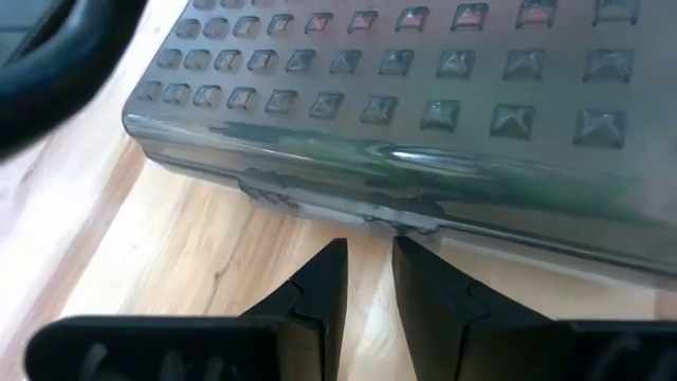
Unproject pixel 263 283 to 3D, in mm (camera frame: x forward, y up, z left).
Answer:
(162, -42, 36)

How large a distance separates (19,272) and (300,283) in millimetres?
264

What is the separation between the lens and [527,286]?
0.124 metres

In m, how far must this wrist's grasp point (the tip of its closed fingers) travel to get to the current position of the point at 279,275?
0.067

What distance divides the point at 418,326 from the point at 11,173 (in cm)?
36.7

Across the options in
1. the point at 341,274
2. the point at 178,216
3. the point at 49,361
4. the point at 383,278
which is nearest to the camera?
the point at 49,361

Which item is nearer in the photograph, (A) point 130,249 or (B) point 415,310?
(B) point 415,310

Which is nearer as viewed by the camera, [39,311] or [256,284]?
[256,284]

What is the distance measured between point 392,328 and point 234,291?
7.9cm

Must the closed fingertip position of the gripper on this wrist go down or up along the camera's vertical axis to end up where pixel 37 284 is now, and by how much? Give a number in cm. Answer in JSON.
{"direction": "down", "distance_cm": 3.9}

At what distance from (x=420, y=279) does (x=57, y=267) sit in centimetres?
24.7

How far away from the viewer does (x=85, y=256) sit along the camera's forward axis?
214 millimetres

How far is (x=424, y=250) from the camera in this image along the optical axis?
0.305 feet

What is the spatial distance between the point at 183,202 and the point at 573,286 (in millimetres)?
195

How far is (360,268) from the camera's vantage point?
0.148 meters

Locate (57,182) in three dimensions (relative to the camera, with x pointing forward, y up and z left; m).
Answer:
(0.258, 0.009, 0.216)

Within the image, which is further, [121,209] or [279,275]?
[121,209]

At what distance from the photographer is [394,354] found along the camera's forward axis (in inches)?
5.14

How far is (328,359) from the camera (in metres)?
0.066

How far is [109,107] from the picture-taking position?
0.267 metres

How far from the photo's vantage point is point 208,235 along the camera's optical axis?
0.185 m

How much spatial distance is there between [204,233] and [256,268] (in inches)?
1.64

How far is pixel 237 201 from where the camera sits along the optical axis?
0.615ft

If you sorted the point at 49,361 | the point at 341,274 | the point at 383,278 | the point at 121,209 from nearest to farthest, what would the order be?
the point at 49,361 < the point at 341,274 < the point at 383,278 < the point at 121,209

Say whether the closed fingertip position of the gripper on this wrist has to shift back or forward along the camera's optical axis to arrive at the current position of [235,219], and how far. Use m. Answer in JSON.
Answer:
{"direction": "forward", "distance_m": 0.073}

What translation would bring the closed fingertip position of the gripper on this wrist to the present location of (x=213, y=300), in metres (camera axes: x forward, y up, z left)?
(0.059, -0.033, 0.073)

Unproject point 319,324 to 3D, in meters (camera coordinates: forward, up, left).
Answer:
(0.057, -0.022, 0.004)
